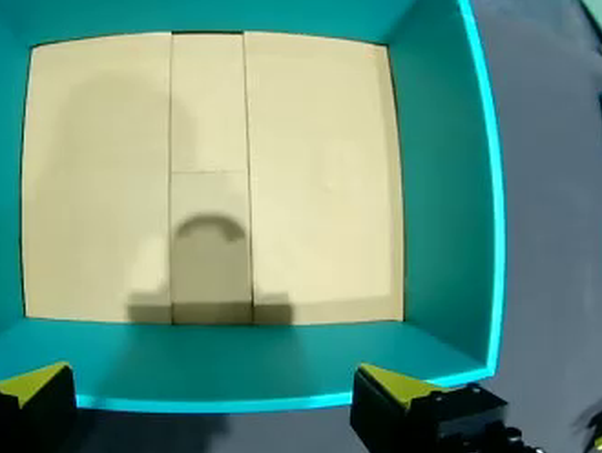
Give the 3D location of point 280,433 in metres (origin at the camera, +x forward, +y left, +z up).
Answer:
(0.336, 0.014, -0.199)

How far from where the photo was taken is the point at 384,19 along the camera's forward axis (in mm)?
309

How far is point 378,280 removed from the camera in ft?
1.157

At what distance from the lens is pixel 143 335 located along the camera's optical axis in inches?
11.02

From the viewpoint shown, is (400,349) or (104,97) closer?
(400,349)

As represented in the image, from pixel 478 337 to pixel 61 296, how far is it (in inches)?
13.37

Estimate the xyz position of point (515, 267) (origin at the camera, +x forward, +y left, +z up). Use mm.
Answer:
(393, -249, -45)

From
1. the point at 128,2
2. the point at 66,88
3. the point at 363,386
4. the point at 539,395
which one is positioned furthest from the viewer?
the point at 539,395

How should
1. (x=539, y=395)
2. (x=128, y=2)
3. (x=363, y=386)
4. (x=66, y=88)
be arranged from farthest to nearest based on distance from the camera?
(x=539, y=395) > (x=66, y=88) > (x=128, y=2) > (x=363, y=386)

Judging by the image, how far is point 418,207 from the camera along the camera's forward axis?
1.087 feet

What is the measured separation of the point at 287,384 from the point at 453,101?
22.6 centimetres

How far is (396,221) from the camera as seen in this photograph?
1.173ft

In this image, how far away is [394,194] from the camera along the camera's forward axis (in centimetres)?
35.7

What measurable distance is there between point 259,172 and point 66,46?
0.225m

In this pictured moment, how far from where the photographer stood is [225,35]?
32.1 centimetres

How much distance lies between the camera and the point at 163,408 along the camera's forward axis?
7.16 inches

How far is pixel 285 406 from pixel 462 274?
0.514 feet

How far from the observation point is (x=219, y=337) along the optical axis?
0.292 m

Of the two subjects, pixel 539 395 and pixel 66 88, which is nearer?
pixel 66 88

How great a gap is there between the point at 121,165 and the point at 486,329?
31.2cm

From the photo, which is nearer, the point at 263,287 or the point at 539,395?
the point at 263,287

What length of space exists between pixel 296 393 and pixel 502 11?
1.628ft

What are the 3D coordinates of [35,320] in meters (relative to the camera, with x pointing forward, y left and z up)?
(0.279, 0.234, -0.086)
